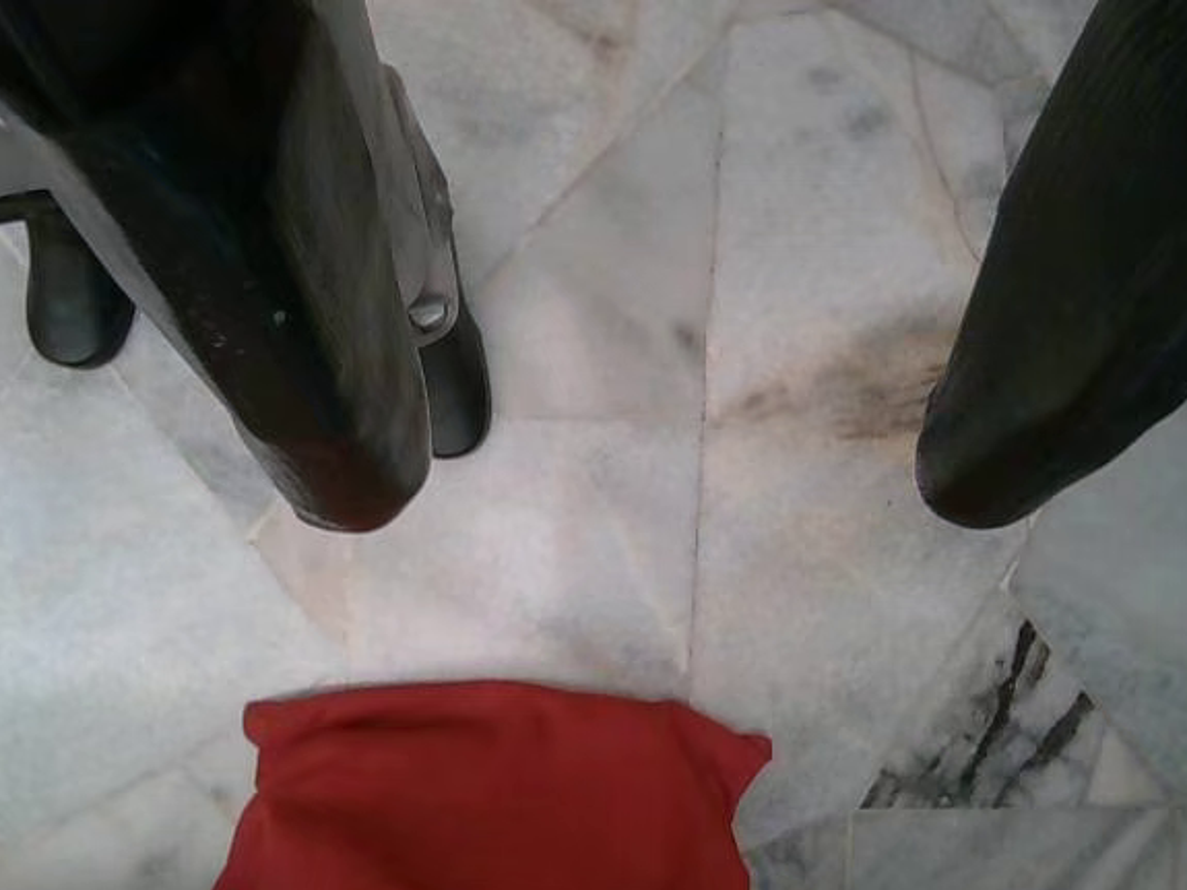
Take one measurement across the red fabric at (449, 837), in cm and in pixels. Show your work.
Real size: about 33.2 cm
Edges: (236, 837), (731, 837)
Size in the image = 731 - 236 = 495 px
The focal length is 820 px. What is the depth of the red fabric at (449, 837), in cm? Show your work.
Distance from the camera = focal length * real size / size in the image = 820 * 33.2 / 495 = 55.0 cm
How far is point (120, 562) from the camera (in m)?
0.602
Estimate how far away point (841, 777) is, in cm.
66.3
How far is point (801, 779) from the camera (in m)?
0.659
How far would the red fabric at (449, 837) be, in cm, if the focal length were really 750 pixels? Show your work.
Distance from the camera = focal length * real size / size in the image = 750 * 33.2 / 495 = 50.3 cm
